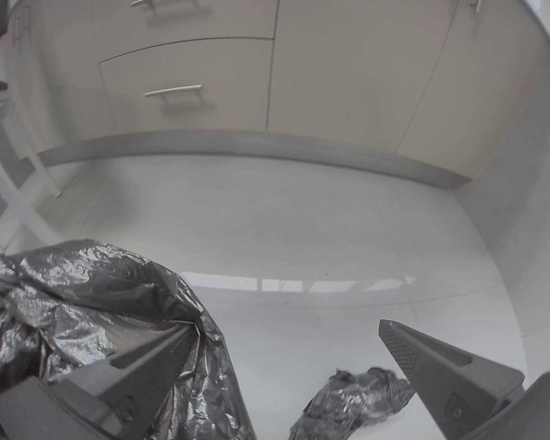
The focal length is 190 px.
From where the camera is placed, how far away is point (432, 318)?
27.9 cm

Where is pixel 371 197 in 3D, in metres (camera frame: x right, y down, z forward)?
(0.278, -0.067, 0.499)

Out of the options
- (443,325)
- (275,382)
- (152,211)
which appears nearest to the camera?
(275,382)

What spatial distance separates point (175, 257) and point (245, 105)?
0.376 m

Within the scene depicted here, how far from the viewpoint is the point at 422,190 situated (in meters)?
0.566

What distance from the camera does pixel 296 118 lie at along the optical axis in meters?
0.430

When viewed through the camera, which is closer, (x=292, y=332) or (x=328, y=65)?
(x=292, y=332)

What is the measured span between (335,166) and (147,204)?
1.835 ft

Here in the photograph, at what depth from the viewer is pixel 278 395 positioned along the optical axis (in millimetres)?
205

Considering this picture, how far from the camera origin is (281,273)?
13.23 inches

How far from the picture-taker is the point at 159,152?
0.570 metres

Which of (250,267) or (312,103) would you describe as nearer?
(250,267)

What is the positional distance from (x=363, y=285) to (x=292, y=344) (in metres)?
0.176

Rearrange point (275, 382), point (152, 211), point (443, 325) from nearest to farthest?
point (275, 382), point (443, 325), point (152, 211)

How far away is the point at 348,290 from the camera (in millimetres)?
319

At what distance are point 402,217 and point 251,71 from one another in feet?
1.744

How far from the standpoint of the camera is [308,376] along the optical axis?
22.4 cm

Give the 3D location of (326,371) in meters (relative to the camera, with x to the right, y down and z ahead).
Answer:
(0.077, 0.234, 0.229)

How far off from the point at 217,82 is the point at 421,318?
0.674 metres

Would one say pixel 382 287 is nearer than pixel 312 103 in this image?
Yes

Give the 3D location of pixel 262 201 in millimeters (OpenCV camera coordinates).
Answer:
(-29, -46, 454)

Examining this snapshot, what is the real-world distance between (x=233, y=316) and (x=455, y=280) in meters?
0.536

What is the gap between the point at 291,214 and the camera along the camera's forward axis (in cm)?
43.0
